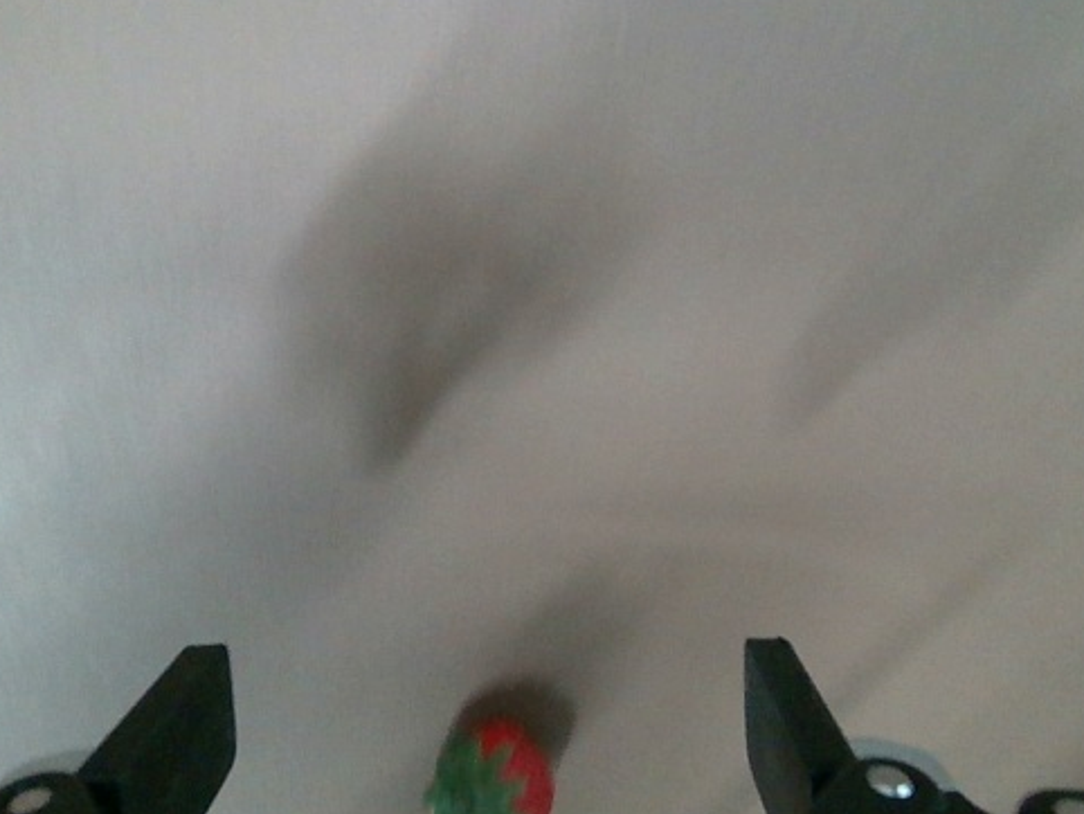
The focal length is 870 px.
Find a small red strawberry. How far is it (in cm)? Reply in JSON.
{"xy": [489, 797], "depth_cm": 22.6}
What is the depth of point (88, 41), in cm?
16.0
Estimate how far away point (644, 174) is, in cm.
18.2
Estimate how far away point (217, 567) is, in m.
0.202
